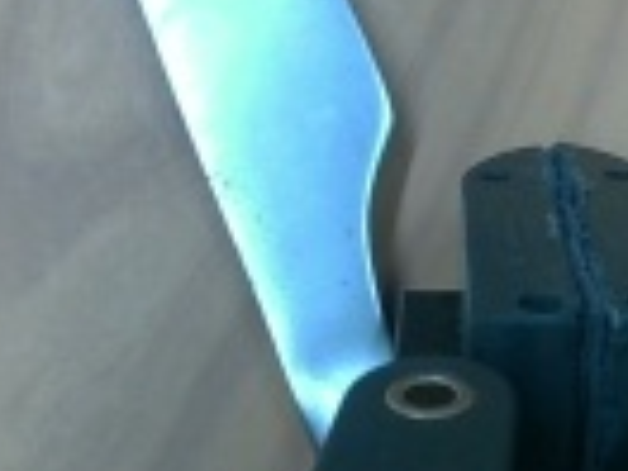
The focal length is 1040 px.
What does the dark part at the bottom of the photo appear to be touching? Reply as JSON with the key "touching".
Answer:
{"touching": "a shiny, bluish blade-shaped piece"}
Depth of point (497, 435) from the viewer? Tell me briefly.
Answer:
69 mm.
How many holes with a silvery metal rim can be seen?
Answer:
Just one.
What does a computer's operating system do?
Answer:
It manages the computer's hardware and lets other programs run on it.
Q: distance between point (187, 430) and the blade located at (245, 40)? Tell me briefly.
Answer:
roughly 44 mm
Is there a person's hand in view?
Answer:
No, there isn't.
